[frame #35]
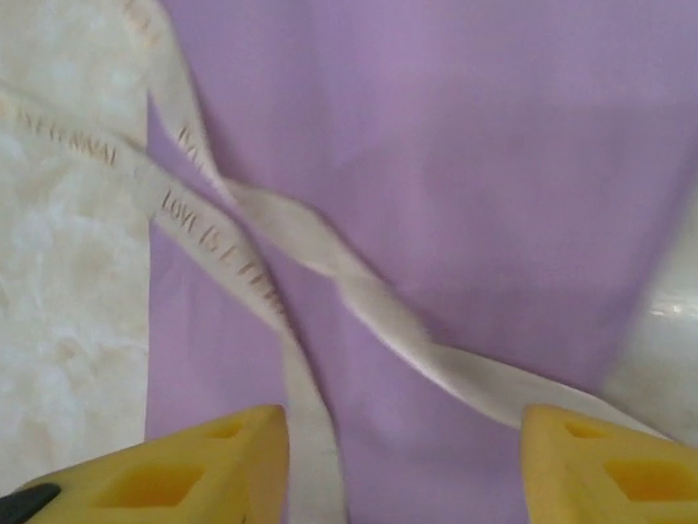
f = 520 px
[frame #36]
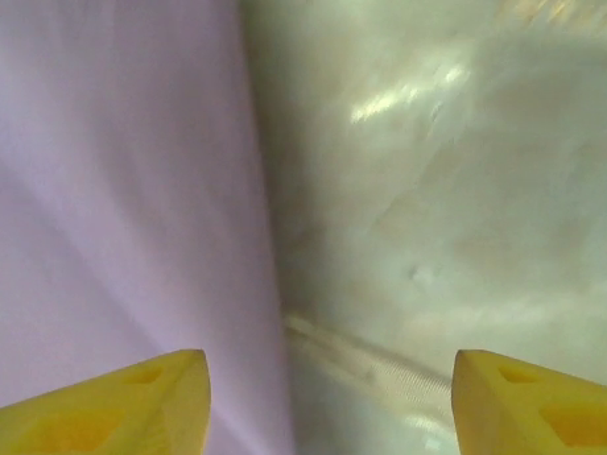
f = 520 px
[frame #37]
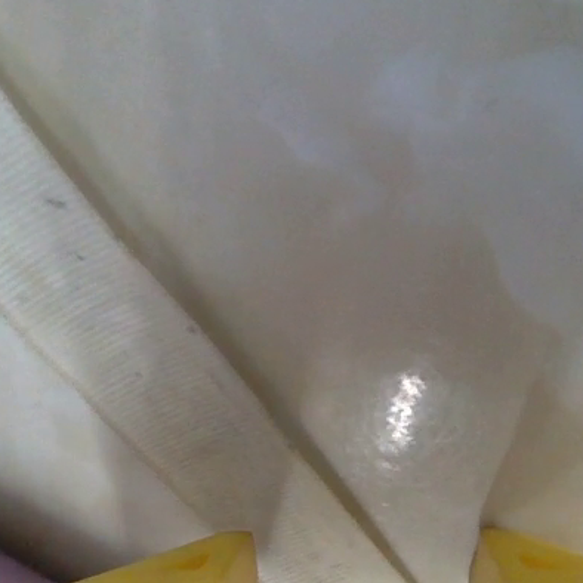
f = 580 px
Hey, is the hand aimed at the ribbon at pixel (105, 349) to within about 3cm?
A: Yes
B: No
B
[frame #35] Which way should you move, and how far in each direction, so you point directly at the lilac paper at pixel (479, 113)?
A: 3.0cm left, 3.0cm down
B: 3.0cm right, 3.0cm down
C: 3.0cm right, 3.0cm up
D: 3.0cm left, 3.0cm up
C
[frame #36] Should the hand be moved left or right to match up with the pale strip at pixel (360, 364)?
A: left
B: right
B
